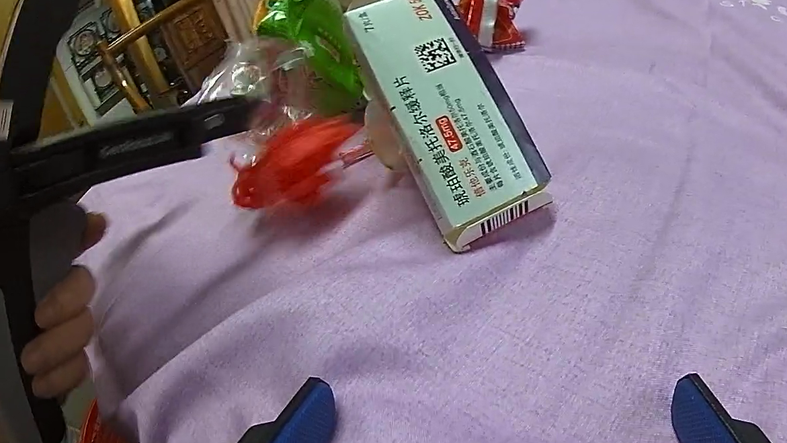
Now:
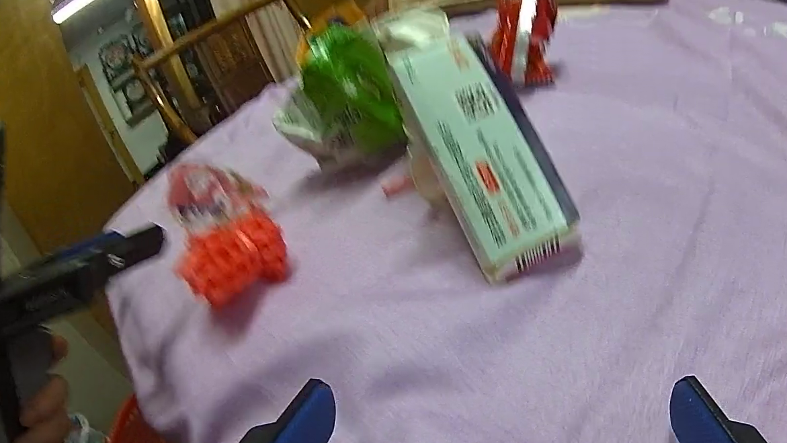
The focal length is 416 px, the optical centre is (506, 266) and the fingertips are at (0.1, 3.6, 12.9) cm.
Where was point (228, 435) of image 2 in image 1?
[177, 428]
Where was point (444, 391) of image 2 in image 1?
[401, 373]
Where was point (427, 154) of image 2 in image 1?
[384, 113]
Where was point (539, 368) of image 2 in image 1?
[507, 345]
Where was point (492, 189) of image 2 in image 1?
[454, 147]
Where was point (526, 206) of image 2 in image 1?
[492, 165]
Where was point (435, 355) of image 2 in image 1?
[391, 333]
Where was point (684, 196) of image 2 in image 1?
[663, 160]
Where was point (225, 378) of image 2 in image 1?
[169, 363]
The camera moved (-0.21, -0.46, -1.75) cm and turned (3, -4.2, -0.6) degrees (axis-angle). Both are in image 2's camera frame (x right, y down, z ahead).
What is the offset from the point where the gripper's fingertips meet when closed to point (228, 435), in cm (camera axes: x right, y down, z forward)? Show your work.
Match in image 1: (177, 428)
Lens distortion: too large to triangulate
Estimated depth ≈ 12.9 cm
Right of the camera ≈ -11.2 cm
Down from the camera ≈ 6.8 cm
From the fingertips = (right, down, depth) − fingertips = (-11.2, 6.8, 12.9) − (0.1, 3.6, 12.9) = (-11.3, 3.2, 0.0) cm
Between the fingers? no
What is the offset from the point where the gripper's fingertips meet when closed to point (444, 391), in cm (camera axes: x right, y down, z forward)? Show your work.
Match in image 1: (401, 373)
Lens distortion: too large to triangulate
Estimated depth ≈ 14.2 cm
Right of the camera ≈ -2.2 cm
Down from the camera ≈ 4.5 cm
From the fingertips = (right, down, depth) − fingertips = (-2.2, 4.5, 14.2) − (0.1, 3.6, 12.9) = (-2.3, 0.9, 1.3) cm
Between the fingers? maybe
